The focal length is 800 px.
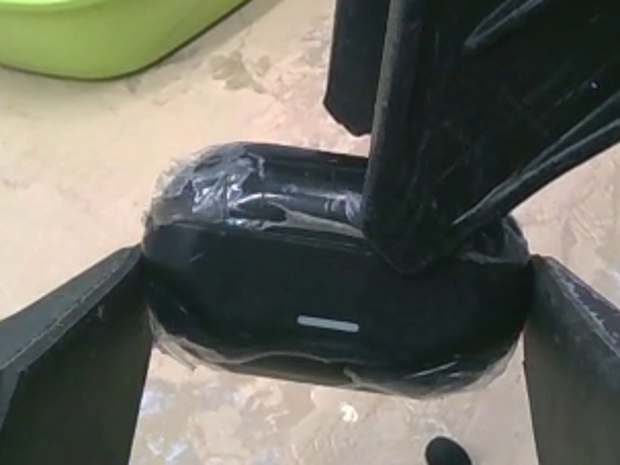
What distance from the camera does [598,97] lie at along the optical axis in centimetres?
11.1

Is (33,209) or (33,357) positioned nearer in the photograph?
(33,357)

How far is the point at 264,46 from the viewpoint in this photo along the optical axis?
59.5 centimetres

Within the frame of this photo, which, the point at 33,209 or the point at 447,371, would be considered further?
the point at 33,209

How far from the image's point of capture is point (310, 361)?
133 millimetres

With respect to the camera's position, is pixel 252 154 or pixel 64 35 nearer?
pixel 252 154

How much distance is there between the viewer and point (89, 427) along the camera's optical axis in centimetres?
12.2

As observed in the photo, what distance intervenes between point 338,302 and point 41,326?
4.4 centimetres

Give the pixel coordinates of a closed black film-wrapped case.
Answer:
[328,279]

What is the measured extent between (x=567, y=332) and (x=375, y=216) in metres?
0.033

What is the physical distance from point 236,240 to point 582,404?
2.26 inches

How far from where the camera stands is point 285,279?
13.0 centimetres

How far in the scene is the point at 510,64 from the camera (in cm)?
10.9

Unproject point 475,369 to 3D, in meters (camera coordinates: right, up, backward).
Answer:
(0.028, -0.023, -0.134)

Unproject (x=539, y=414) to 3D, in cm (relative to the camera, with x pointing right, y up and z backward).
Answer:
(3.9, -3.1, -13.6)

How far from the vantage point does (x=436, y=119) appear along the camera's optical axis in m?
0.113

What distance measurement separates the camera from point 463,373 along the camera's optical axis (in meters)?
0.133

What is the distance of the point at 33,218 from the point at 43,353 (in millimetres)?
402
